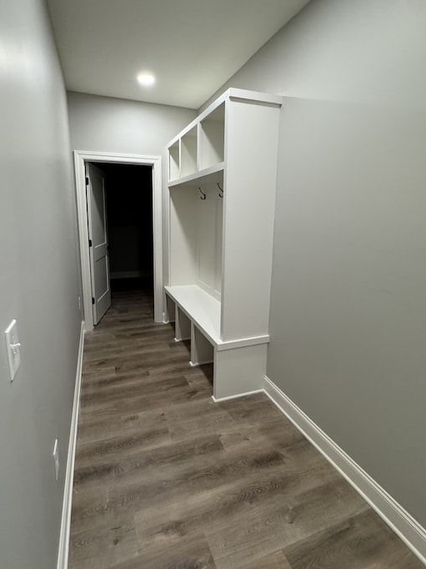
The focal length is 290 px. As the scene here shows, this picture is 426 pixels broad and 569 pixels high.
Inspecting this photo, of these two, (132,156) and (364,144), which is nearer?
(364,144)

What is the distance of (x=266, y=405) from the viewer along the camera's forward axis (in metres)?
2.30

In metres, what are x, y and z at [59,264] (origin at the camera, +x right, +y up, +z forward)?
(-0.96, 0.13, 1.71)

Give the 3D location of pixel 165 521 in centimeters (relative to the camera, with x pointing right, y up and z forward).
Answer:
(-24, -112, 144)

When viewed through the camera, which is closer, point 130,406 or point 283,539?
point 283,539

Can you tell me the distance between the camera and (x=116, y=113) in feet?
9.88

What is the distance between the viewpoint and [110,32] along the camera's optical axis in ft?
6.15

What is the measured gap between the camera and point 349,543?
4.70 feet

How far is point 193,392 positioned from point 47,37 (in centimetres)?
261

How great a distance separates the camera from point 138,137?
10.4ft

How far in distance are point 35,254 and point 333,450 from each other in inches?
75.6

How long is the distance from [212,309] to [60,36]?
8.13 ft

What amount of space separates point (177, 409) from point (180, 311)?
4.05ft

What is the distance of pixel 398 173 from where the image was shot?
132 centimetres

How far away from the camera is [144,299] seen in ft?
15.6

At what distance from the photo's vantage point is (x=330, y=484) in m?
1.70

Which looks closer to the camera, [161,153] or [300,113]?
[300,113]

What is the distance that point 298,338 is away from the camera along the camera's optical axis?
2031 mm

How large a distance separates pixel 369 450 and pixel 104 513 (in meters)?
1.37

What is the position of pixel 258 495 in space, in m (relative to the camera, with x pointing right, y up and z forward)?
(0.22, -1.09, 1.59)

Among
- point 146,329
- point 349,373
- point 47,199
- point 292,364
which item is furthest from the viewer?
point 146,329

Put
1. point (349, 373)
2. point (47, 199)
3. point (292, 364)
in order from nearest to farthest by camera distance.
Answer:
point (47, 199) → point (349, 373) → point (292, 364)

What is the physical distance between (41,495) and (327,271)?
1.66m
